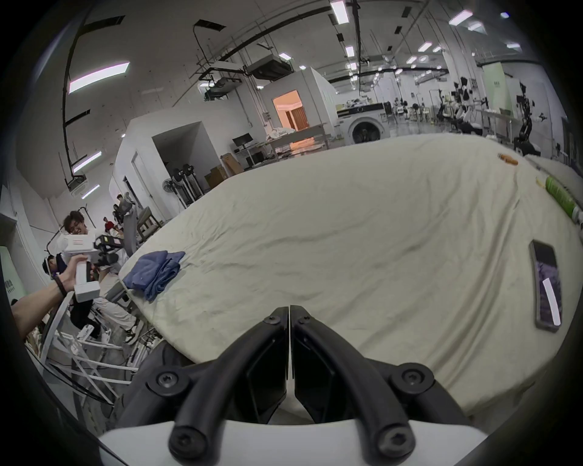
* **the spot at (x=176, y=118) z distance from camera:** 363 centimeters.
* **the spot at (x=316, y=84) z distance from camera:** 483 centimeters.
* **the spot at (x=232, y=182) z distance from camera:** 113 centimeters.
* **the spot at (x=178, y=134) z distance from camera:** 428 centimeters.
* **the spot at (x=164, y=219) z distance from camera:** 442 centimeters.
* **the spot at (x=222, y=131) z distance from camera:** 513 centimeters.
* **the spot at (x=316, y=84) → the spot at (x=222, y=131) length:** 394 centimeters.
